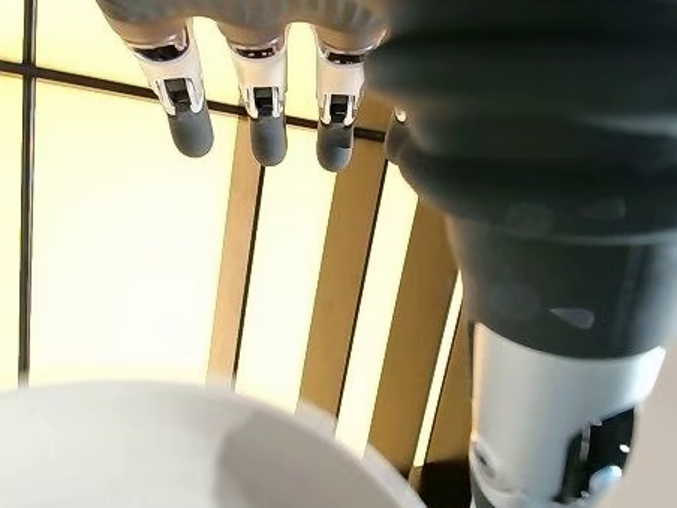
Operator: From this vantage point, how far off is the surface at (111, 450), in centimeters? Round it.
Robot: Maybe 9 cm.
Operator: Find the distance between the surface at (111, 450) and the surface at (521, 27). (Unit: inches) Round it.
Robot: The distance is about 4 in.
